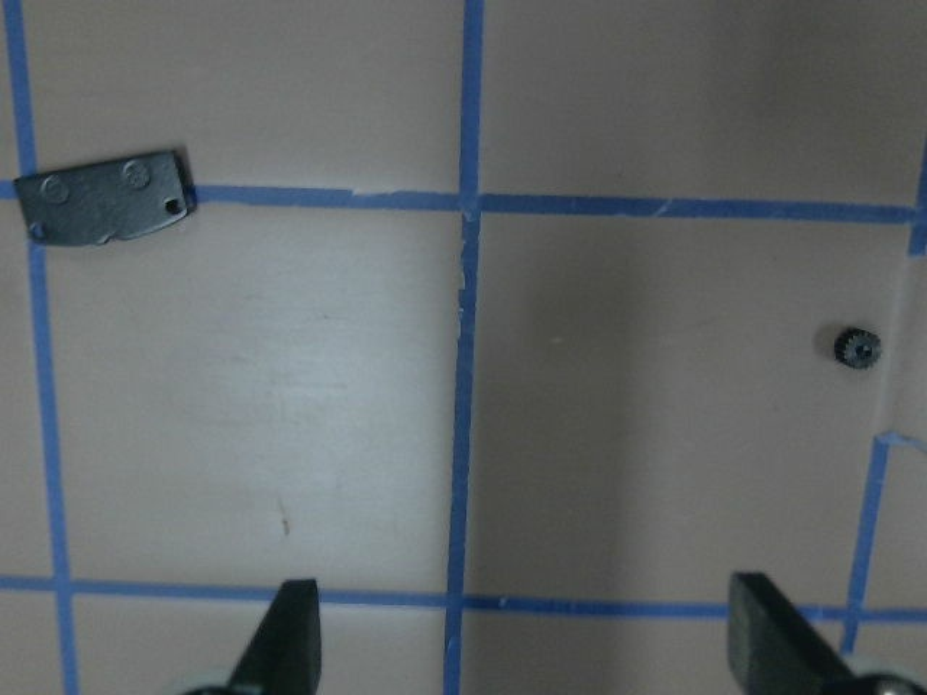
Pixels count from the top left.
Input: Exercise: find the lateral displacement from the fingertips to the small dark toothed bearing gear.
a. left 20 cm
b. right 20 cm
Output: b.
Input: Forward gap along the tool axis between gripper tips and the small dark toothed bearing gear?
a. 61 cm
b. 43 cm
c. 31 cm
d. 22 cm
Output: d.
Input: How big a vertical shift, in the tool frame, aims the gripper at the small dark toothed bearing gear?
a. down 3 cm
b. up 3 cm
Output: b.
